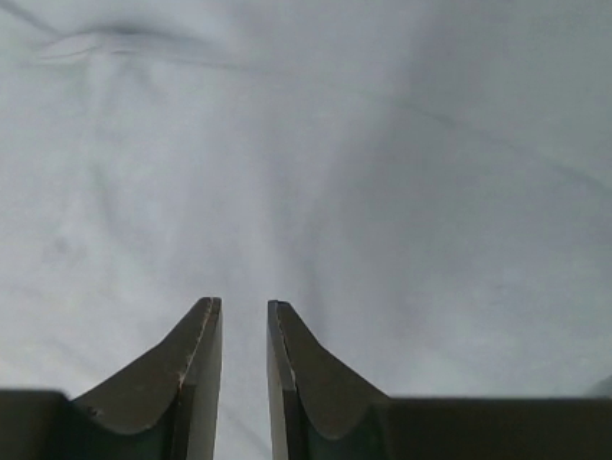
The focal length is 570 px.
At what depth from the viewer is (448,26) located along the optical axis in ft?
0.627

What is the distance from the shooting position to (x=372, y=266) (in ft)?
0.710

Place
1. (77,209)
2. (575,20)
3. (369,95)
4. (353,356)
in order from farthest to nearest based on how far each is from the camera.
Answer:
(77,209)
(353,356)
(369,95)
(575,20)

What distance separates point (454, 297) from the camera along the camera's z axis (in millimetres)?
211

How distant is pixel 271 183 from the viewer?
0.723ft

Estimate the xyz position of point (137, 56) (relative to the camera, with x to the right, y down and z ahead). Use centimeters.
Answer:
(-6.9, -7.0, 22.5)

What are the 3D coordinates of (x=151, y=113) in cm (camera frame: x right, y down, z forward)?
(-6.4, -4.8, 22.9)

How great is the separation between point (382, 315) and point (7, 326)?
195 mm

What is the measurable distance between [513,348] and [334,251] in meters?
0.073

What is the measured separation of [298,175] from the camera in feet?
0.711

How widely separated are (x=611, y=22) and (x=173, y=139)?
15.6 cm

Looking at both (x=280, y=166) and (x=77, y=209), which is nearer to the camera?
(x=280, y=166)

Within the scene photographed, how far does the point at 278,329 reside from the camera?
12.1 centimetres

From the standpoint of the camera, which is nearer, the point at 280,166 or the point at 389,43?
the point at 389,43

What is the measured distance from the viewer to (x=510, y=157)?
0.639 ft

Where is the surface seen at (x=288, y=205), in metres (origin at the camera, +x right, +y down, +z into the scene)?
(-0.007, -0.009, 0.221)

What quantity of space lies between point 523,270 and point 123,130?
6.52 inches

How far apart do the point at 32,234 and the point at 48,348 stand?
6.0 centimetres

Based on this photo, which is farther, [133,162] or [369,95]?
[133,162]

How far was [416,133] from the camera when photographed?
0.201 meters

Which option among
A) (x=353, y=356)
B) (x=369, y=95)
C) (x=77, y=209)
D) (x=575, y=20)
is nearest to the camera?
(x=575, y=20)

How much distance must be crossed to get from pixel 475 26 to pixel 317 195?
0.078 metres

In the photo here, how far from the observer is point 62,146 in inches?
9.65
